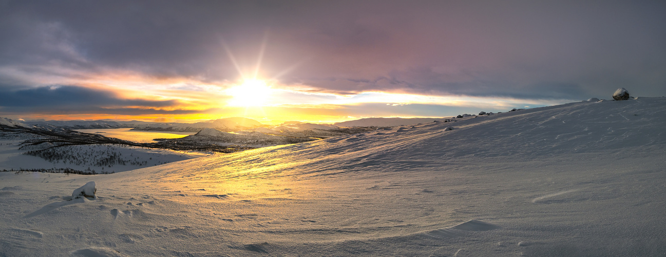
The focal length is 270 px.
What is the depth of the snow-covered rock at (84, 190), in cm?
415.6
